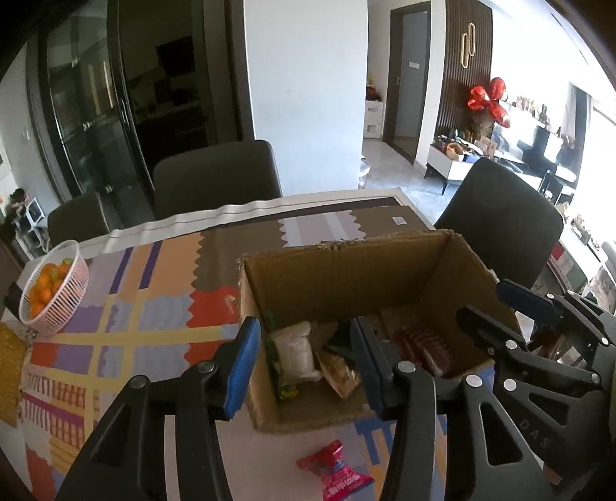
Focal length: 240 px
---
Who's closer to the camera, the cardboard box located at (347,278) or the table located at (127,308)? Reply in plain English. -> It's the cardboard box.
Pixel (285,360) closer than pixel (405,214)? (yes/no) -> yes
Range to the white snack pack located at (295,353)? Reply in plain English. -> Somewhere near 23.0 centimeters.
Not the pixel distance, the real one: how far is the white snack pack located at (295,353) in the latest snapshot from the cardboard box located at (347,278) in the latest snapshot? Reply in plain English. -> Close to 9.5 centimeters.
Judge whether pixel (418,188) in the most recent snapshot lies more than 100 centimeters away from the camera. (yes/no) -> yes
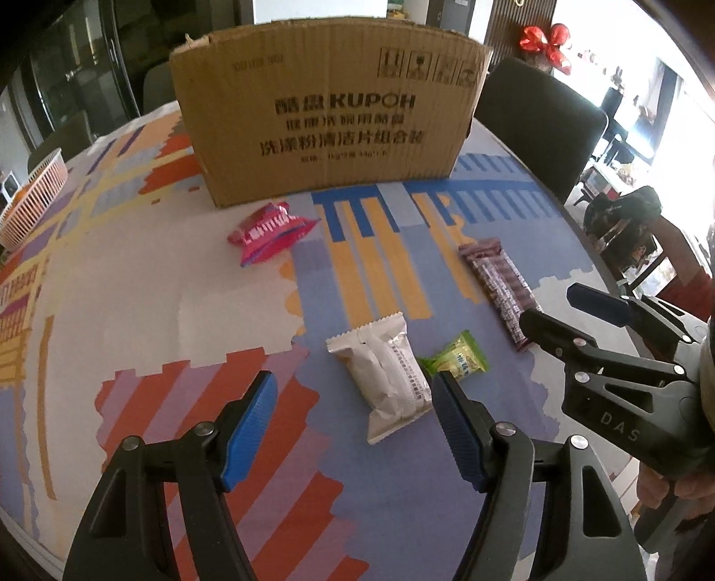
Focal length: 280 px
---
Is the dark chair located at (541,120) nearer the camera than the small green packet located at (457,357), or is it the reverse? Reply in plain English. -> the small green packet
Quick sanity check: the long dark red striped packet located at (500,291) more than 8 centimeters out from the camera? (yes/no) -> yes
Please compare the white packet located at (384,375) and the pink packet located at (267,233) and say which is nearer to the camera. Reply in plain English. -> That would be the white packet.
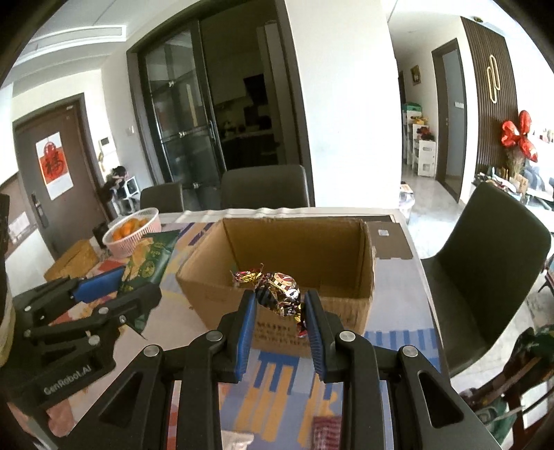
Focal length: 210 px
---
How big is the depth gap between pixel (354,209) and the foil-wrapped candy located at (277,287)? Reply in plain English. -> Roughly 51.9 centimeters farther from the camera.
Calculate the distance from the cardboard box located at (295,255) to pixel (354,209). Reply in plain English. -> They're about 37.0 centimeters apart.
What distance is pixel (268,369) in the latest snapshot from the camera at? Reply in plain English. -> Estimated at 27.0 centimeters.
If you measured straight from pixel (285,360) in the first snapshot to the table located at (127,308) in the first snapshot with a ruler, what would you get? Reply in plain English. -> About 32.1 centimeters, straight-line.
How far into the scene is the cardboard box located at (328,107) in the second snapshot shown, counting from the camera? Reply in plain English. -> About 15.7 centimeters from the camera.
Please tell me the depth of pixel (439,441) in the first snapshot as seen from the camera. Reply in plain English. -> 19.5 centimeters.
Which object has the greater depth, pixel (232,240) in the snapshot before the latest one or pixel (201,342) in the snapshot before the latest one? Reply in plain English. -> Pixel (232,240) in the snapshot before the latest one is the more distant one.
